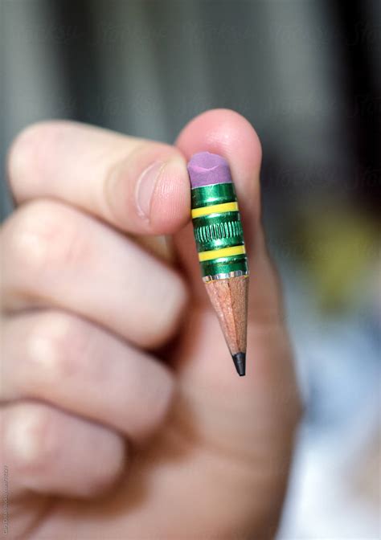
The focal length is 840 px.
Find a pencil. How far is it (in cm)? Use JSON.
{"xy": [220, 248], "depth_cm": 13.5}
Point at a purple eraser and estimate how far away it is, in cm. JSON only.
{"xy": [208, 169], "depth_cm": 14.1}
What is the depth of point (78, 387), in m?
0.191
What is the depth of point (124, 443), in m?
0.200
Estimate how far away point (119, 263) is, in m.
0.194
